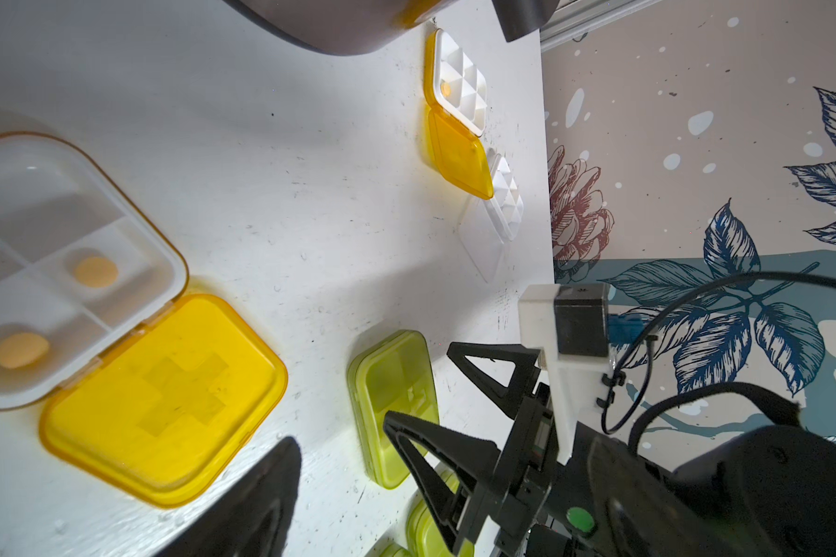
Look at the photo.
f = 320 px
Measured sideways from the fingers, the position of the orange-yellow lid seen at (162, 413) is 0.125 m left.
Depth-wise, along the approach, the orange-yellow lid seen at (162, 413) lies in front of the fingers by 0.036 m.
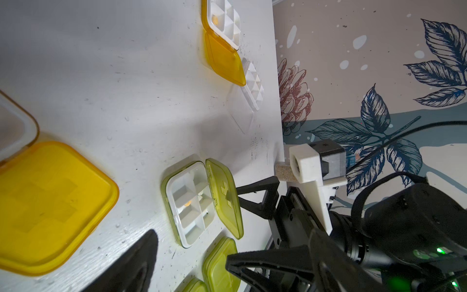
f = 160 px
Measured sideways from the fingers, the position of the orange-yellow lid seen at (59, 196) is 0.134 m left.
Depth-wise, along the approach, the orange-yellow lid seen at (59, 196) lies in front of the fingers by 0.033 m.
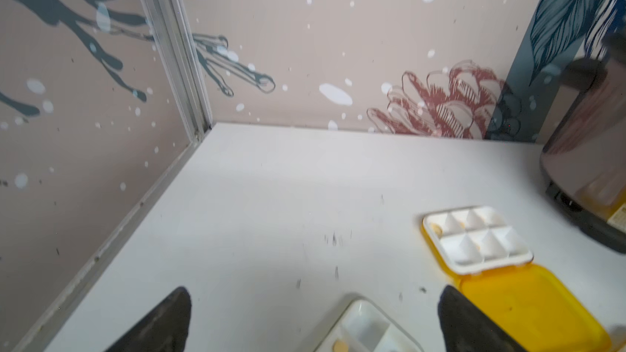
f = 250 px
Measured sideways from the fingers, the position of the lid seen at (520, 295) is 0.196 m right.
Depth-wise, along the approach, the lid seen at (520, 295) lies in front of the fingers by 0.091 m.
